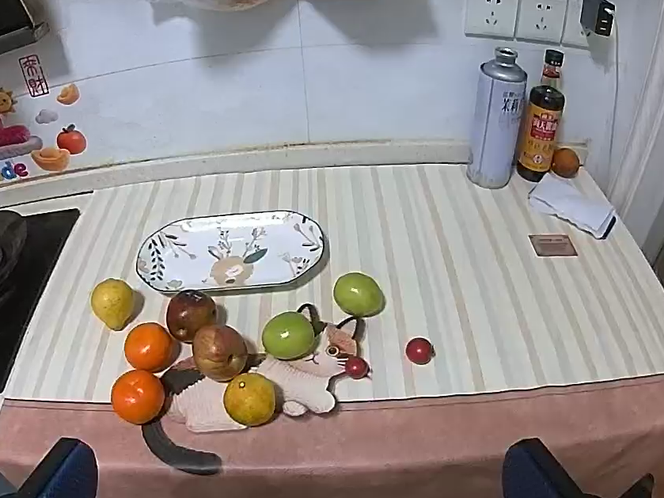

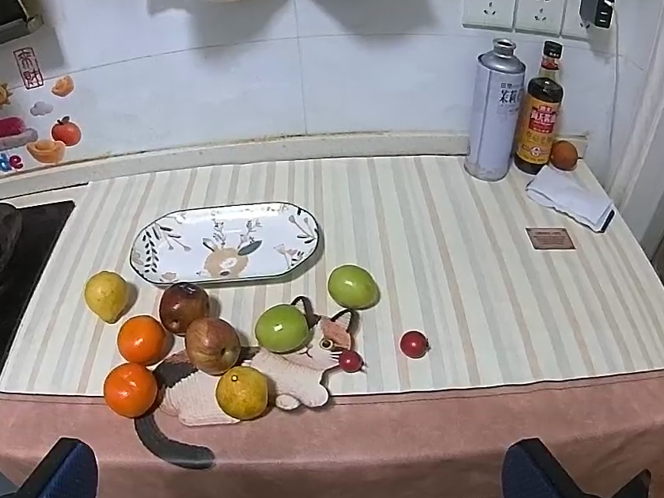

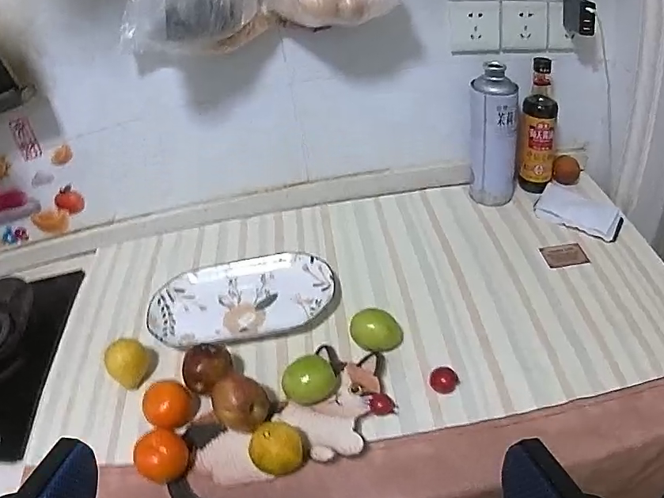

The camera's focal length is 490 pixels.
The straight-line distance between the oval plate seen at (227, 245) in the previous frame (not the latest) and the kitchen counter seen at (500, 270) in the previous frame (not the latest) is 40.7 cm.
